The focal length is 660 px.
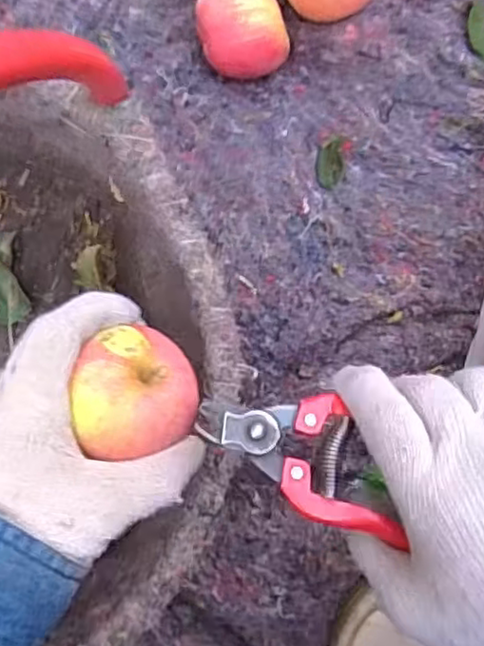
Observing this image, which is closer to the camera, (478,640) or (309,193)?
(478,640)

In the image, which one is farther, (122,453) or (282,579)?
(282,579)

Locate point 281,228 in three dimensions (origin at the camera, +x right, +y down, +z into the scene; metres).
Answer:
(0.033, -0.077, 0.534)

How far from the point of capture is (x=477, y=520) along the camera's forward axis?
0.800ft

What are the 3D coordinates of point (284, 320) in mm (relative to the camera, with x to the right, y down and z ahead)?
(34, -3, 529)

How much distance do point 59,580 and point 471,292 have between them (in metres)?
0.408

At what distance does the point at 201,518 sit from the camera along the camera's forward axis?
0.354 meters

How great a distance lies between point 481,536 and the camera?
243mm

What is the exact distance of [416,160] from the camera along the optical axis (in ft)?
1.820

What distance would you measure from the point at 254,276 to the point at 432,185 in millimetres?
173

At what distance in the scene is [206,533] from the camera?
35.3 centimetres

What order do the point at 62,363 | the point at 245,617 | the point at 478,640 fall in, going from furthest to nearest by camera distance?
the point at 245,617 → the point at 62,363 → the point at 478,640

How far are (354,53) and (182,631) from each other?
0.474 m

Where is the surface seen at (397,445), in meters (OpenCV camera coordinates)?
(0.062, 0.049, 0.264)

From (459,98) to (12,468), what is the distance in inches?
18.82

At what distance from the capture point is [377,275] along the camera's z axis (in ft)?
1.798

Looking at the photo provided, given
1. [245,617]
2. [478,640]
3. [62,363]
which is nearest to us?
[478,640]

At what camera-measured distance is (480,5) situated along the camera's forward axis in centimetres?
56.7

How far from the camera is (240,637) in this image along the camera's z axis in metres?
0.508

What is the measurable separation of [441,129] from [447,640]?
437mm

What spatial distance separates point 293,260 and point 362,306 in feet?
0.224

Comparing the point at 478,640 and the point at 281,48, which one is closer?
the point at 478,640

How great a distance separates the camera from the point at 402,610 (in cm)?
26.8
